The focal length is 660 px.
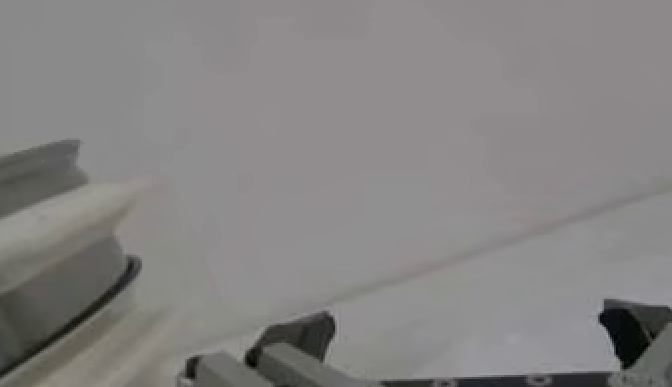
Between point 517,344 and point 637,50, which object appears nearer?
point 517,344

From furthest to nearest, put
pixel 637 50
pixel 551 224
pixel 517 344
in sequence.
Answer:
pixel 551 224 > pixel 637 50 > pixel 517 344

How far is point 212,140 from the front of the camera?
629 mm

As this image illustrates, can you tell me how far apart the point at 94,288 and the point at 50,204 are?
52 mm

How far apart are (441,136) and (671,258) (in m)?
0.225

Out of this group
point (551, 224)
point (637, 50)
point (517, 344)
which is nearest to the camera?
point (517, 344)

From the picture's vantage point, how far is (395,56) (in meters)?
0.572

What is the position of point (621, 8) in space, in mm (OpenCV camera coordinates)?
(239, -155, 519)

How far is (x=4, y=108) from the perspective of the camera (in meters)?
0.665

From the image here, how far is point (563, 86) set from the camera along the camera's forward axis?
0.548m

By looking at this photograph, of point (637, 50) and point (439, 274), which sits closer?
point (637, 50)

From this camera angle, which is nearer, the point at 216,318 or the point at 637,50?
the point at 637,50

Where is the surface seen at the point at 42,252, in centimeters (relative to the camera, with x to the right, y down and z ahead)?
(-10.8, 2.2, 26.5)

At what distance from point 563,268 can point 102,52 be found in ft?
1.473

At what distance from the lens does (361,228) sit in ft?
2.052

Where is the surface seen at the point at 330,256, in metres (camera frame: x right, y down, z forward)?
(-0.003, 0.060, 0.640)

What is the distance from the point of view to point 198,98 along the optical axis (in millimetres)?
622

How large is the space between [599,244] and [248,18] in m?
0.358

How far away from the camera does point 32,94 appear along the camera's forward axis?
0.655 metres

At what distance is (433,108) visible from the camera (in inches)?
22.75

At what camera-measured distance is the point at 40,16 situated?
0.632 meters

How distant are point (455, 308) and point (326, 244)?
16.7cm

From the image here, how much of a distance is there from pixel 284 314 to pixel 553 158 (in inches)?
12.01
